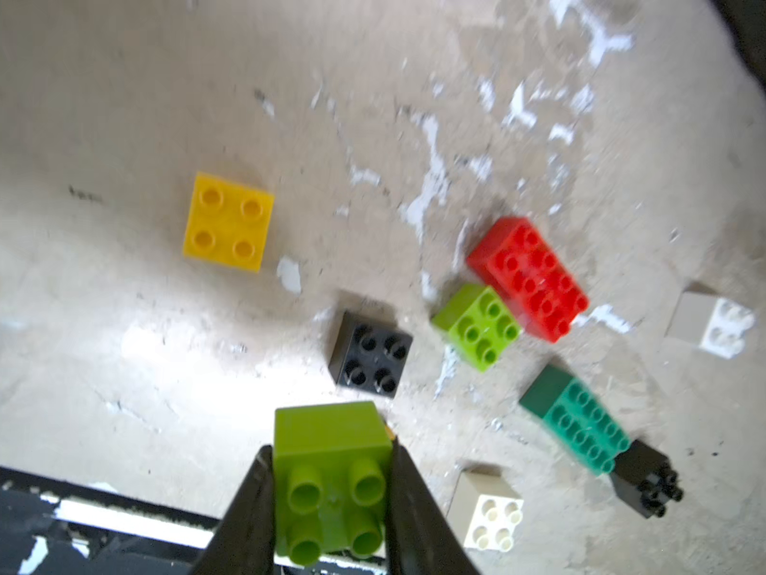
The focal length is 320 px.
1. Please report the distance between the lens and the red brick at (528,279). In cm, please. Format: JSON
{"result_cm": 16.4}
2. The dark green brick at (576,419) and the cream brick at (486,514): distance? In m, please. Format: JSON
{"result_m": 0.075}
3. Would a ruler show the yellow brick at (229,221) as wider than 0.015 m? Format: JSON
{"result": true}
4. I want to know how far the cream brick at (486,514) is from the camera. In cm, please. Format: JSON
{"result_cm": 18.1}
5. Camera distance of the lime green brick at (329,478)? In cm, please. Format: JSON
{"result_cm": 8.4}
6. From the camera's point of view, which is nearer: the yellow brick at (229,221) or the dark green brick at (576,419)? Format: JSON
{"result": "yellow brick"}
